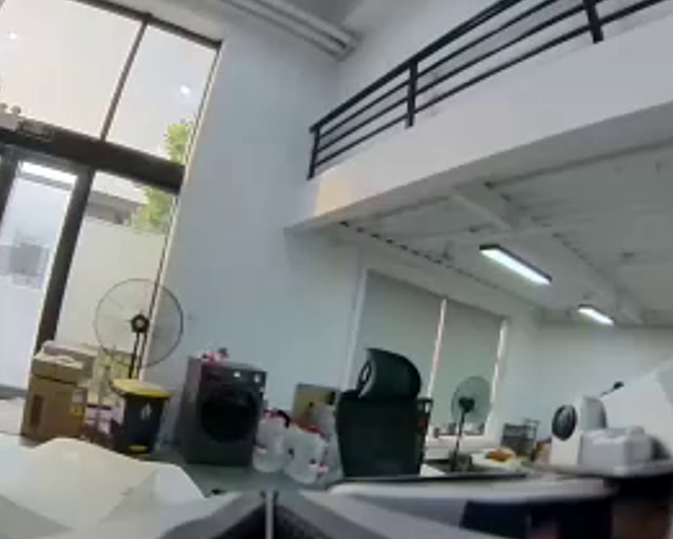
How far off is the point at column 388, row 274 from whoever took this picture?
Roughly 5.02 m.

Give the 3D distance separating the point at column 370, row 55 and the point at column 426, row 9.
Roughly 0.85 m.

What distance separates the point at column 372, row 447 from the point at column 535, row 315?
Roughly 6.83 m.

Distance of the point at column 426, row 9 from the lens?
Roughly 3.39 m.

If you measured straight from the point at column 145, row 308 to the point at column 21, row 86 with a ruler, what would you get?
Roughly 2.65 m.

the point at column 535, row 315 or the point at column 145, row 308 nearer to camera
The point at column 145, row 308.

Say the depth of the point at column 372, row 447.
Roughly 1.09 m.

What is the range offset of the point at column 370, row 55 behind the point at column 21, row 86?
Roughly 1.13 m.

